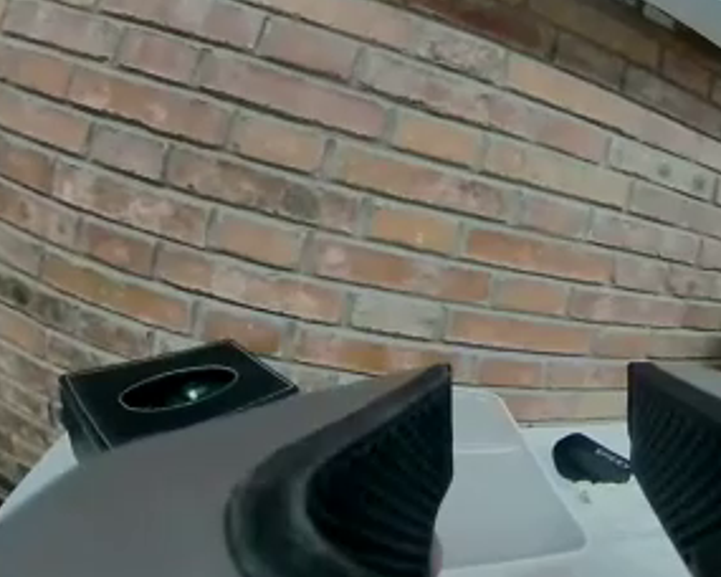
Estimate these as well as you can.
What's the camera depth reading for pixel [573, 188]? Reply in plain English. Answer: Roughly 44.3 cm from the viewpoint.
quick q: pixel [317, 418] farther from cam than pixel [375, 122]? Answer: No
Pixel [479, 272] closer than pixel [320, 31]? Answer: No
What is the distance between the camera and pixel [292, 21]? Reply in plain English. Answer: The depth is 40.3 cm.
How long would a straight line from pixel [573, 188] to pixel [479, 272] be? Reply in plain English. Answer: The distance is about 17.5 cm.
Determine whether pixel [271, 239] is positioned at a distance of less than 40 cm from the camera. Answer: No
